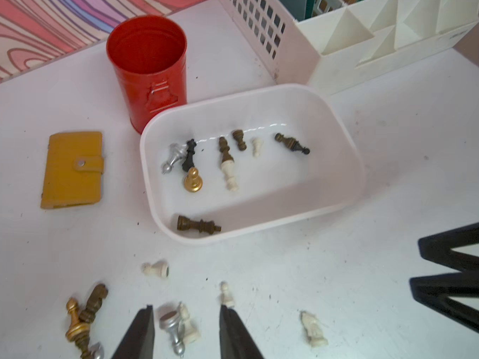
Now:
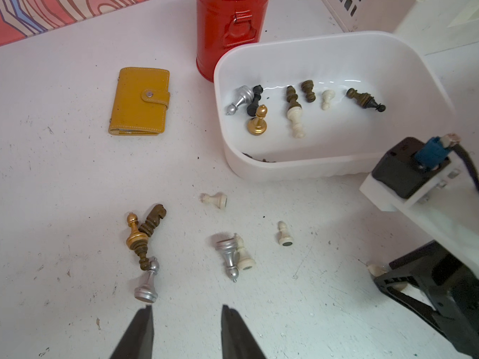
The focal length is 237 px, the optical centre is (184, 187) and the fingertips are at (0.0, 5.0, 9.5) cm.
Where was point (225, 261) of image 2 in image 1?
[171, 336]
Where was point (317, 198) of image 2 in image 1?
[255, 251]
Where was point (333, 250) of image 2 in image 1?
[274, 304]
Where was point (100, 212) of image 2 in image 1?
[38, 301]
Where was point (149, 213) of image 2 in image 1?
[89, 297]
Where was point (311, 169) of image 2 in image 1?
[242, 233]
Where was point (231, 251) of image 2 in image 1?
[174, 327]
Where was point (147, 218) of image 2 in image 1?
[87, 303]
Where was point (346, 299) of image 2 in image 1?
[289, 353]
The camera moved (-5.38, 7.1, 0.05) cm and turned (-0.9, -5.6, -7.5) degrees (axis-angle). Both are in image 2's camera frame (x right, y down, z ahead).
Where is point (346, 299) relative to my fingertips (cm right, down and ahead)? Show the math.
Same point in image 1: (289, 353)
Lens distortion: small
Corrected for the turn = (289, 353) rotated by (0.9, 5.6, 7.5) degrees = (293, 369)
Shift in y = 369 - 299 = 70 px
Pixels from centre = 369 - 187 = 182 px
Depth = (focal length * move down - pixels from centre * move ahead) / shift = (237 * 7.1 - 182 * 0.05) / 70 = (1682.7 - 9.1) / 70 = 1673.6 / 70 = 23.9 cm
Right of the camera ~ 16.3 cm
Down from the camera ~ 10.5 cm
Offset = (right, down, depth) - fingertips = (16.3, 10.5, 23.9) - (0.0, 5.0, 9.5) = (16.3, 5.5, 14.4) cm
Between the fingers? no
